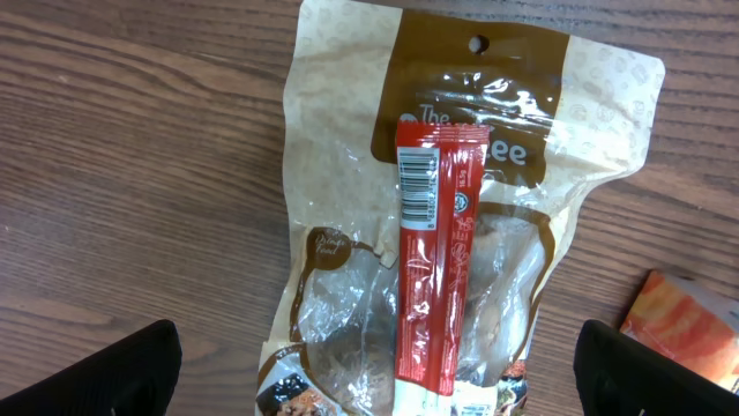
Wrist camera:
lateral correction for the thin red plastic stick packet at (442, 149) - Right.
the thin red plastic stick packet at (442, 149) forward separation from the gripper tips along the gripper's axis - 2.5in.
